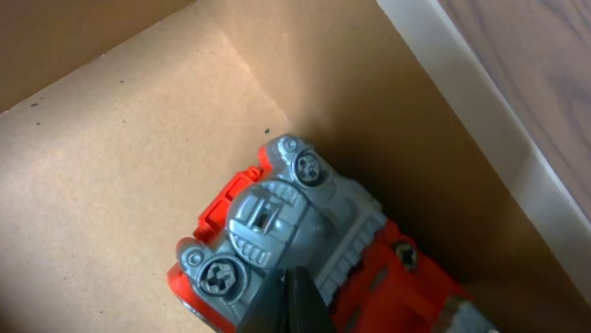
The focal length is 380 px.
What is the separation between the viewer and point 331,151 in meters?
0.161

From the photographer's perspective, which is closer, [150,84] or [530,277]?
[530,277]

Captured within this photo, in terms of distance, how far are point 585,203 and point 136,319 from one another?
26.1cm

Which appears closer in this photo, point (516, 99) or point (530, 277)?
point (530, 277)

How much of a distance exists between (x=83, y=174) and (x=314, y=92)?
0.094 meters

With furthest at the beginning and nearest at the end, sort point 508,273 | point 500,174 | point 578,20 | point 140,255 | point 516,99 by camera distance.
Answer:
point 578,20, point 516,99, point 140,255, point 508,273, point 500,174

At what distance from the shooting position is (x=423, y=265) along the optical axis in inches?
4.69

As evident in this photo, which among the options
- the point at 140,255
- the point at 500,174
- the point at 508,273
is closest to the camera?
the point at 500,174

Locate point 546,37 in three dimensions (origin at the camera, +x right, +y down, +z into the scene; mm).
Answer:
(159, -82, 241)

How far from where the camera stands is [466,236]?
0.123 meters

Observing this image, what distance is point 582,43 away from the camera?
0.252m

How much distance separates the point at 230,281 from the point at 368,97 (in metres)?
0.067

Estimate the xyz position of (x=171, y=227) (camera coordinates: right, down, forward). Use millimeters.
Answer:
(-51, 25, 153)

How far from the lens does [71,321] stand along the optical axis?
138 mm

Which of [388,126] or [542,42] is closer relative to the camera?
[388,126]

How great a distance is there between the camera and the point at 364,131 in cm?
13.2

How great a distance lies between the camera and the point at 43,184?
139mm

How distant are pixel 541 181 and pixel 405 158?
0.039 meters

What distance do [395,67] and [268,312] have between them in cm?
6.8

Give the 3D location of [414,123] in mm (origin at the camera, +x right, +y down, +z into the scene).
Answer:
(34, -12, 108)

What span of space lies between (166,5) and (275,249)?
4.35 inches

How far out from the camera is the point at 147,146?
15.3 centimetres

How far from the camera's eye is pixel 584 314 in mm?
104
